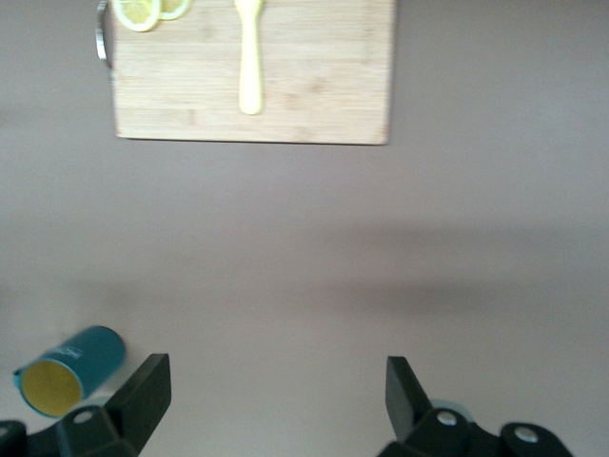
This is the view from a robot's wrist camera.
horizontal and vertical gripper correction for the cup: left: 28.6 centimeters / down: 15.2 centimeters
